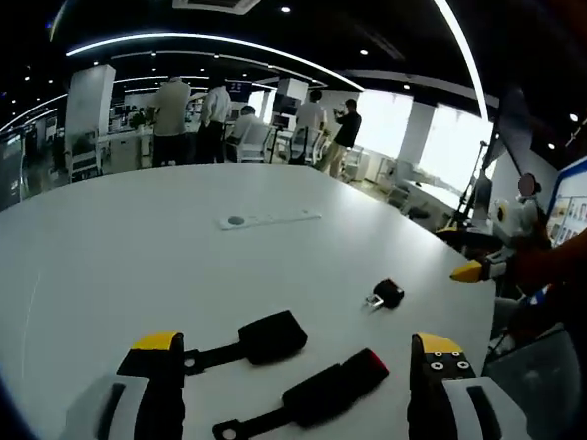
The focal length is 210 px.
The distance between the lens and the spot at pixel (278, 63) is 421 cm.
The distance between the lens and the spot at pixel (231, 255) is 37 cm.
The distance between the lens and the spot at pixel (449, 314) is 31 cm.
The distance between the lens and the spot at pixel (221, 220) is 48 cm.
